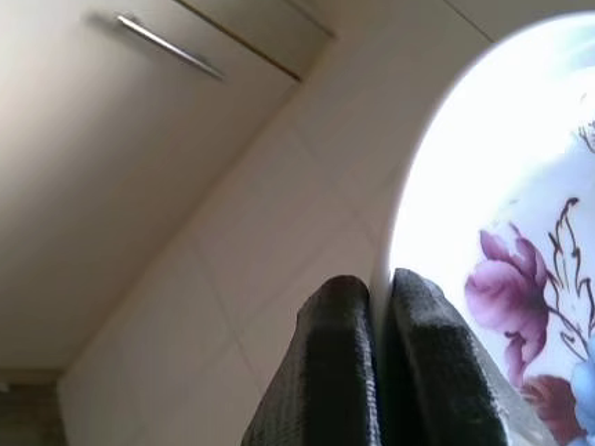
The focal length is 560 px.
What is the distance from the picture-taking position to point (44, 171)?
805 mm

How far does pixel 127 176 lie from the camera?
2.797ft

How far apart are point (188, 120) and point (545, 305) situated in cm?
75.4

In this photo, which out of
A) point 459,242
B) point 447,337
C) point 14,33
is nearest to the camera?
point 447,337

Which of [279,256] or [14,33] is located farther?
[279,256]

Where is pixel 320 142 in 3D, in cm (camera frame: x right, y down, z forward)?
(3.5, -11.5, 81.4)

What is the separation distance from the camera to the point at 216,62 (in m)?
0.782

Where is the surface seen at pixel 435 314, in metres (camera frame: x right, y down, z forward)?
(0.019, 0.012, 0.074)

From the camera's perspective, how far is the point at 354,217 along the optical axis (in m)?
0.752

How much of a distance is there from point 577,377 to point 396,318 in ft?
0.213

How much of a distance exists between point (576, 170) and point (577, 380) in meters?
0.053

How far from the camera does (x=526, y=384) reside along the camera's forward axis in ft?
0.364

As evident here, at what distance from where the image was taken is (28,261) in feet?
2.936

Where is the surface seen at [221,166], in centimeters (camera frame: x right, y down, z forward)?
(-12.0, -9.0, 90.5)

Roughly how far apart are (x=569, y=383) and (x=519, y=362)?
0.045 ft

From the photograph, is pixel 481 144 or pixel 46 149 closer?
pixel 481 144

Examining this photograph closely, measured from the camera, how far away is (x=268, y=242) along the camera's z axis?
830 mm

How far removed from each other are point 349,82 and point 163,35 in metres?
0.260

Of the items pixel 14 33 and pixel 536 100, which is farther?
pixel 14 33

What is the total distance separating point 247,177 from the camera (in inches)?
34.96

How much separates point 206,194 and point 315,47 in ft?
0.959

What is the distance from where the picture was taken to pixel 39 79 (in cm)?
69.4

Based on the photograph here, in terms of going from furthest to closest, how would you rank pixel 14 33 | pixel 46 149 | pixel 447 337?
1. pixel 46 149
2. pixel 14 33
3. pixel 447 337
